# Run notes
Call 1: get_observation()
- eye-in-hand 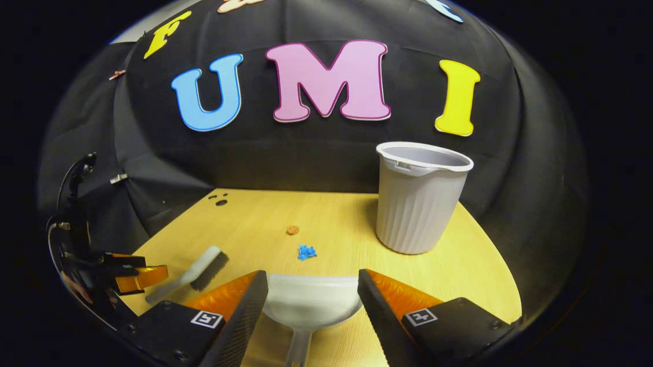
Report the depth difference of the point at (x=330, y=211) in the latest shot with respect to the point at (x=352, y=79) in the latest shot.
129 mm

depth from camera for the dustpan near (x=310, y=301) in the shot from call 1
286 mm

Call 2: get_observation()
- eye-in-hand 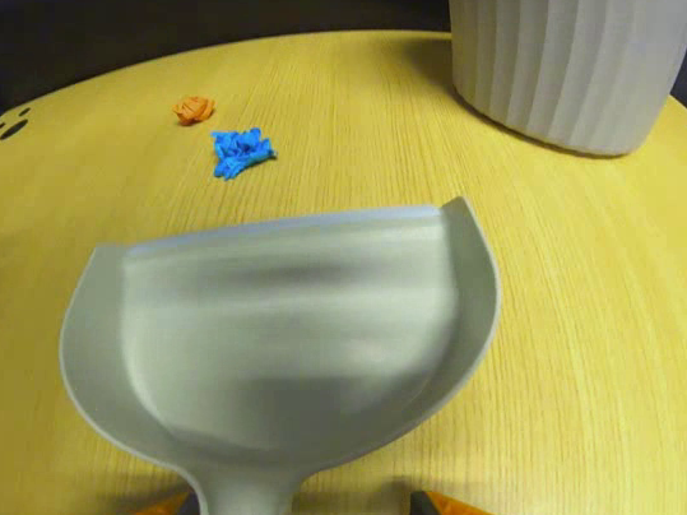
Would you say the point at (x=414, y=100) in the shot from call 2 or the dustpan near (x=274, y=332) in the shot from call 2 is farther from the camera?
The point at (x=414, y=100) in the shot from call 2

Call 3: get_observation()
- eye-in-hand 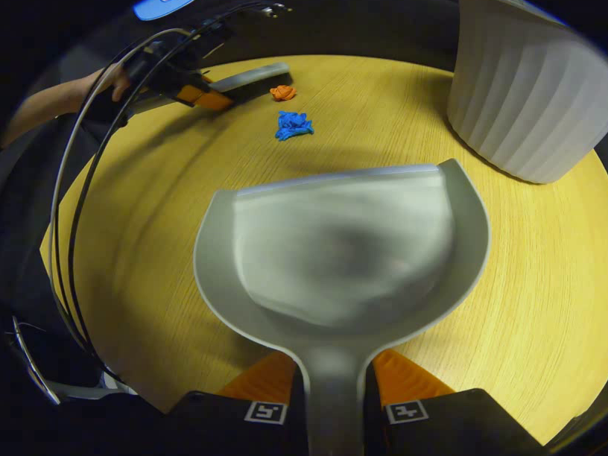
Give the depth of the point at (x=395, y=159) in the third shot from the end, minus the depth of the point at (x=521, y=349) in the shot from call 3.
224 mm

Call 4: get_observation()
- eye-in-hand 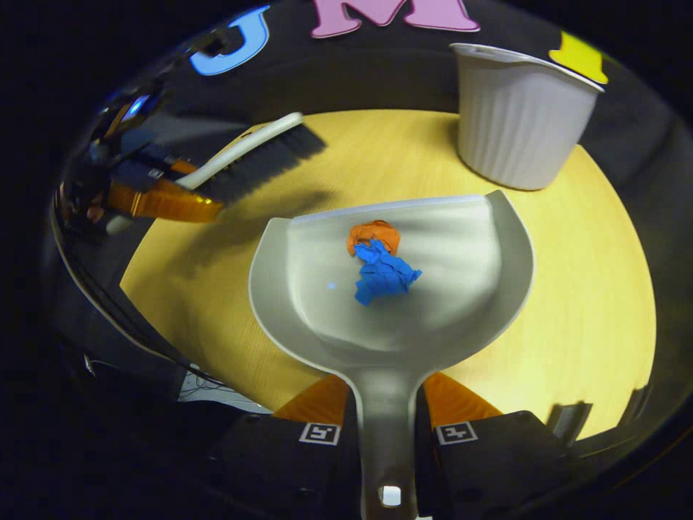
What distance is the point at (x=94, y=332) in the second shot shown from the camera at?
173 mm

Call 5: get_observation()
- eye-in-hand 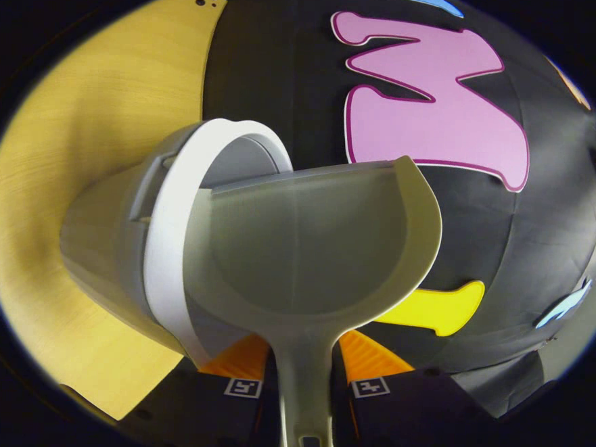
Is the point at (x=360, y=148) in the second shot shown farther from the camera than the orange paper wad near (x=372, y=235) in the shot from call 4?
Yes

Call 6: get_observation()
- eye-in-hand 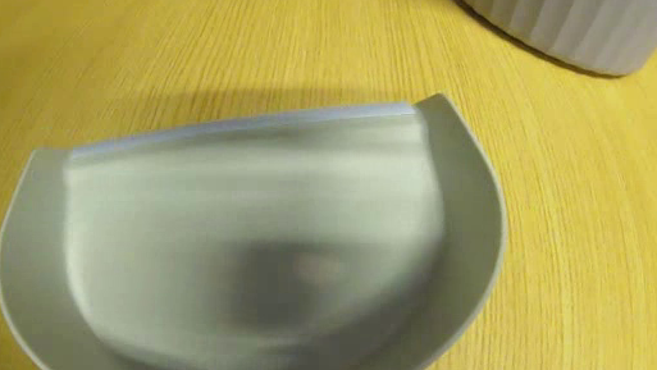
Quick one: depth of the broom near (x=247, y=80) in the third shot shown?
302 mm

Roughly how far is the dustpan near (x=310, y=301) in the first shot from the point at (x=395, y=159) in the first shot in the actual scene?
347 mm

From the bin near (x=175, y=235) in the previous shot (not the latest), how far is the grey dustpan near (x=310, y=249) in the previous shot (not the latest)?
106 mm

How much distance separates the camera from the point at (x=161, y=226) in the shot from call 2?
257 mm

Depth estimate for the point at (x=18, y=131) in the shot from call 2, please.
441 mm

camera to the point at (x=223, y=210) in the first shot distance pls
628 mm

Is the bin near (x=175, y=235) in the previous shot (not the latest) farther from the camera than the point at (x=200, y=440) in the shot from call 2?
No

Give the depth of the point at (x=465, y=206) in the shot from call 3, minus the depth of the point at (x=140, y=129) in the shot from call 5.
-106 mm

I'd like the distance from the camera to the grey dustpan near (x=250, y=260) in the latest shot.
160 mm

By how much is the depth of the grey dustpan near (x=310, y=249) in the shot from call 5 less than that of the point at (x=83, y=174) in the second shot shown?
148 mm

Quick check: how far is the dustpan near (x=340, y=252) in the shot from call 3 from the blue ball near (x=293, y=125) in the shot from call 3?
181 mm

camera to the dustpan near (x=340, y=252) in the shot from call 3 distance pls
166 mm

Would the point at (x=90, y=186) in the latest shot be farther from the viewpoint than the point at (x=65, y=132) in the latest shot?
No

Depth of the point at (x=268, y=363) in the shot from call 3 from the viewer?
108 mm

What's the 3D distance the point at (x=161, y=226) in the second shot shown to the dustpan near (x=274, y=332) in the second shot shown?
131 mm

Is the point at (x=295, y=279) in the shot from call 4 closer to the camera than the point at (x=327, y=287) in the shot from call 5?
No

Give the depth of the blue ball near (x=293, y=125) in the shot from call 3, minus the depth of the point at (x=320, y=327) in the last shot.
95 mm

